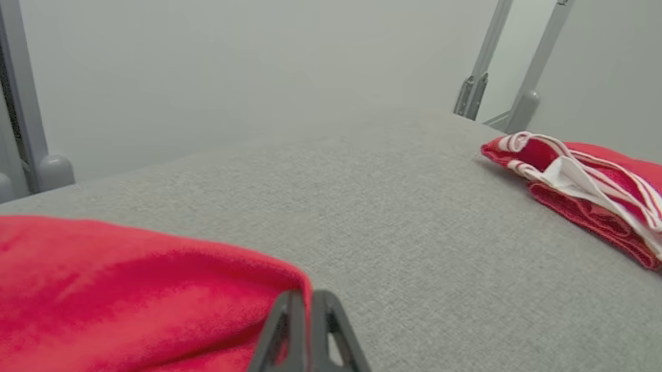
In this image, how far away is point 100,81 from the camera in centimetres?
54.2

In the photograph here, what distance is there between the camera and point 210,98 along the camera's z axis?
65.9 centimetres

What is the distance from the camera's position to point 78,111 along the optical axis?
1.767ft

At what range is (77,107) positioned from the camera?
1.754 ft

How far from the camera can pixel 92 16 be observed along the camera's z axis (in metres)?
0.498

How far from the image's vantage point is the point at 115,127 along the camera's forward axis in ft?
1.929

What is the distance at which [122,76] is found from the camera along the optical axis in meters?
0.560

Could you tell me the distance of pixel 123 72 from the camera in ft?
1.831
